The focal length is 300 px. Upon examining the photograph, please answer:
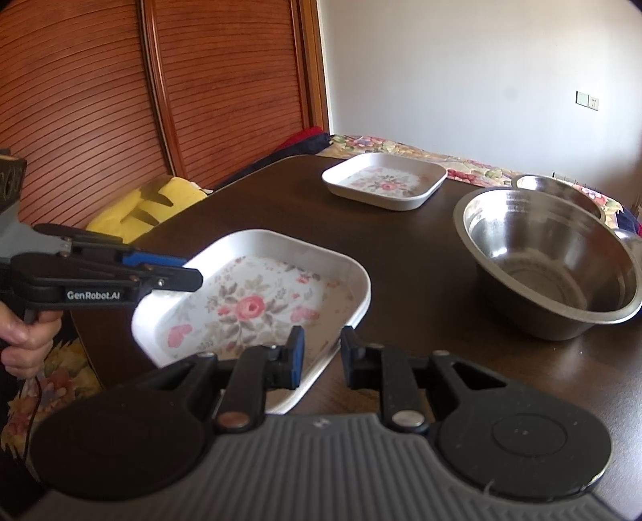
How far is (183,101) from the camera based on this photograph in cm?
75.3

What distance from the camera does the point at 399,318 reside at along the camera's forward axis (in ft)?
0.68

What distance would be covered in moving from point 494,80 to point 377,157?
166.0 centimetres

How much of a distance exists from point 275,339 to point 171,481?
5.30 inches

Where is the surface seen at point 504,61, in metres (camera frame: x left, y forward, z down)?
(-1.103, 1.243, -1.248)

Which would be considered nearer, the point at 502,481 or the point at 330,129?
the point at 502,481

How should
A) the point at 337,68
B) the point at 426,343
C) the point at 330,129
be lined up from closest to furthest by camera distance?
1. the point at 426,343
2. the point at 337,68
3. the point at 330,129

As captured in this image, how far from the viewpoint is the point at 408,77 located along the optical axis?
167.8 centimetres

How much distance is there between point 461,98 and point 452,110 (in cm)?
10.3

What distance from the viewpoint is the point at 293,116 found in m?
1.18

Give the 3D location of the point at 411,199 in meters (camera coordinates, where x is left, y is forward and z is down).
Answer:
(-0.095, 0.307, -0.072)

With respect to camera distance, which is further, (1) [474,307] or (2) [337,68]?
(2) [337,68]

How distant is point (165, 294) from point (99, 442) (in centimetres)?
16.9

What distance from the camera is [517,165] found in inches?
62.36

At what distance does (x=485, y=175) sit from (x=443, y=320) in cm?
109.9

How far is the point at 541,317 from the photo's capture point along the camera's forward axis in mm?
149

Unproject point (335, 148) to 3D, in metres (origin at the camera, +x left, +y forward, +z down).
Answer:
(-0.052, 1.230, -0.512)

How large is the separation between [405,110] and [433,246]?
1952mm

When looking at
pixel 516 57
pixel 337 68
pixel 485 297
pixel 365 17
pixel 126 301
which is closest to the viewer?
pixel 126 301

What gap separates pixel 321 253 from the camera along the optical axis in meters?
0.20

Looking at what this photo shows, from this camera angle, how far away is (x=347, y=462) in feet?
0.15

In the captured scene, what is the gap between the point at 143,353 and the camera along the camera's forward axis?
19.0 centimetres

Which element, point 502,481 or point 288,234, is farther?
point 288,234
